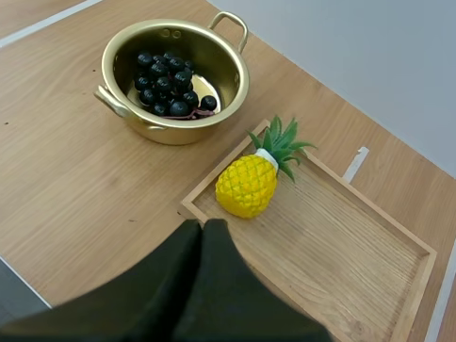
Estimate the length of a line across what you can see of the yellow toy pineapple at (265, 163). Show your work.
Physical size ≈ 12.2 cm
Edges: (233, 214), (294, 121)
Size in the image = √((294 - 233)² + (214 - 121)²) = 111 px
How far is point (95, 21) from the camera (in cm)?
52.2
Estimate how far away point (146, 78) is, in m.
0.429
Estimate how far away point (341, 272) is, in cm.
39.8
